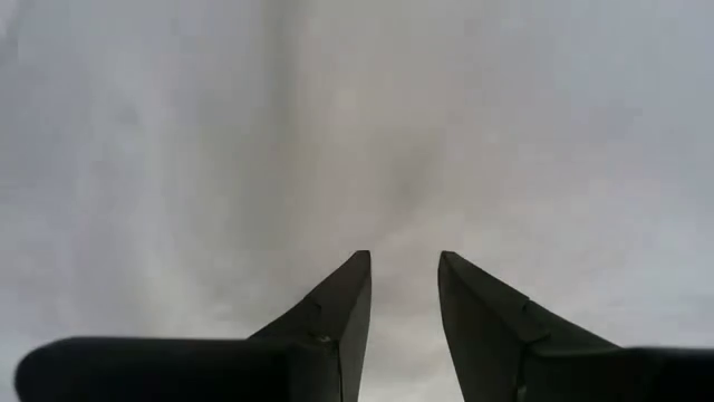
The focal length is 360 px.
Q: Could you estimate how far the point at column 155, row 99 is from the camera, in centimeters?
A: 12.5 cm
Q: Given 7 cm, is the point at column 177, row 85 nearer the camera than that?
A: No
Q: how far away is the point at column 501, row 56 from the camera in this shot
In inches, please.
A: 4.5 in
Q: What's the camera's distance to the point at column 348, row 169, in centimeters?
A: 12.8 cm
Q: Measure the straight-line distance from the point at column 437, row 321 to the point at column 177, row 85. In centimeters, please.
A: 12.8 cm
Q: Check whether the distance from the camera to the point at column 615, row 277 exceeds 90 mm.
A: Yes
